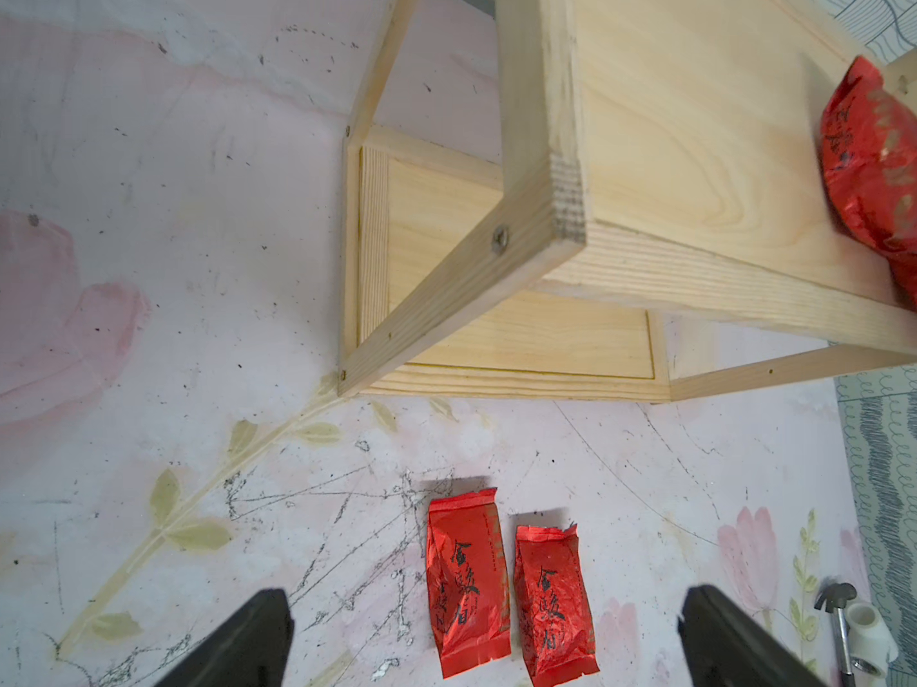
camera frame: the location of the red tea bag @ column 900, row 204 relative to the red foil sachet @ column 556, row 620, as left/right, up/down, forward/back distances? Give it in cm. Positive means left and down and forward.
(-12.8, -22.9, -11.5)

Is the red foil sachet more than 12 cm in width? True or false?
False.

